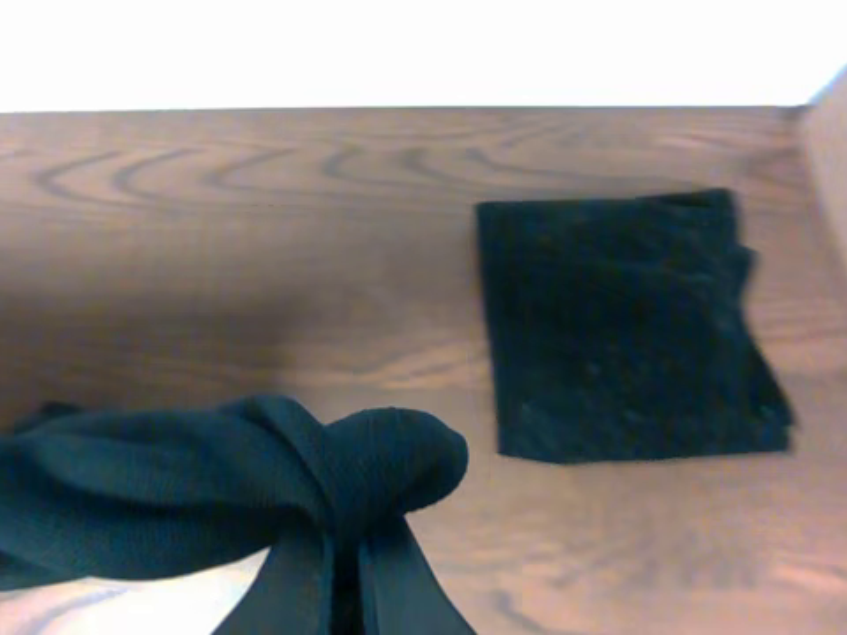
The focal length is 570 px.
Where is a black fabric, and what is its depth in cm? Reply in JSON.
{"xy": [632, 376], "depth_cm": 50.1}
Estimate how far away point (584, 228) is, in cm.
55.2
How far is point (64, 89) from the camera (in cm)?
66.9
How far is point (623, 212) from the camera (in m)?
0.558
